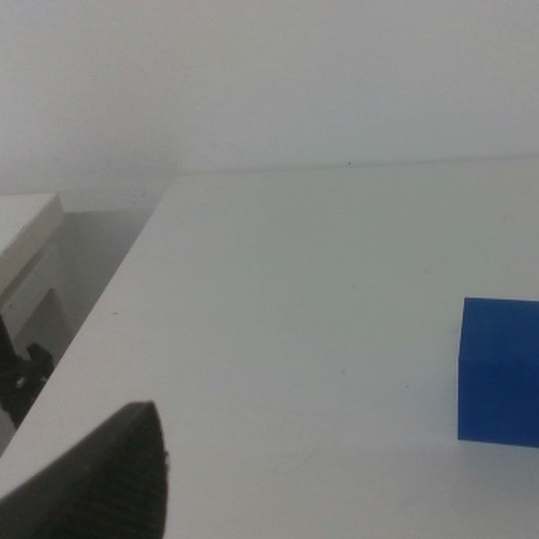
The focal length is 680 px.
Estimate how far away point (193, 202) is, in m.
0.61
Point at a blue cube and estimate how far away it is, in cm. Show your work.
Location: (518, 357)
Edges: (512, 443), (521, 301)
Size in pixels = √((521 - 512)² + (443 - 301)²) = 142 px
Real size ≈ 6.8 cm
Depth = focal length × real size / size in pixels = 680 × 6.8 / 142 = 32.6 cm
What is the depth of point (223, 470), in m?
0.33
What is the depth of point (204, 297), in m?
0.47
